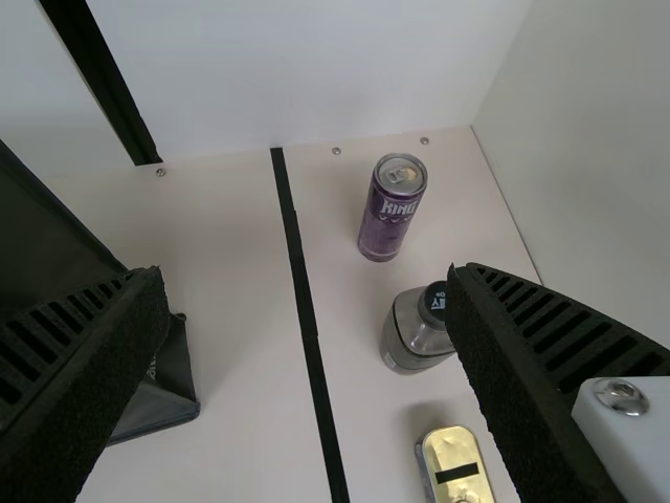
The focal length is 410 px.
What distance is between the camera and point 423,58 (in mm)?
523

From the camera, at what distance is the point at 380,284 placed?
0.525m

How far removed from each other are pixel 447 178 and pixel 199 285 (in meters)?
0.379

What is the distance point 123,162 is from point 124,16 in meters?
0.226

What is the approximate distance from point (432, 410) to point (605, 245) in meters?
0.256

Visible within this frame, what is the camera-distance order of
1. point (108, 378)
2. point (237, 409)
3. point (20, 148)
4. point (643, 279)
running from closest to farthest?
point (108, 378)
point (643, 279)
point (237, 409)
point (20, 148)

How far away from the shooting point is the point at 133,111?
0.508 m

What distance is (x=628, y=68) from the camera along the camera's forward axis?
36.9cm

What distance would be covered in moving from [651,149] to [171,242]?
530 millimetres

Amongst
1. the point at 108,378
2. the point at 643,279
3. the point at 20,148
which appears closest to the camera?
the point at 108,378

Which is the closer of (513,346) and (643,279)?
(513,346)

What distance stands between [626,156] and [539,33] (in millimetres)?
189

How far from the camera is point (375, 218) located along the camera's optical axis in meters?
0.457

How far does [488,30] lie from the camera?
0.504 m

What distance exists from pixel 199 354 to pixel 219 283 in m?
0.090

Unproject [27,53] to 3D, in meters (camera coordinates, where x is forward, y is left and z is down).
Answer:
(0.419, 0.317, -0.202)

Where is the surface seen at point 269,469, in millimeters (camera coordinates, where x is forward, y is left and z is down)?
(423, 68, 227)

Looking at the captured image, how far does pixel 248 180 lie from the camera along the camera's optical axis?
1.921ft

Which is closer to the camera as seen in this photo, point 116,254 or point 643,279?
point 643,279

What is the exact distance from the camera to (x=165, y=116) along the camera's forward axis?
1.721ft

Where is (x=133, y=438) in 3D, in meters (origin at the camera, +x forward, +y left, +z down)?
(0.427, 0.212, 0.196)

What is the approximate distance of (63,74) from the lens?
1.466 feet

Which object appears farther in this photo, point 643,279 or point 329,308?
point 329,308
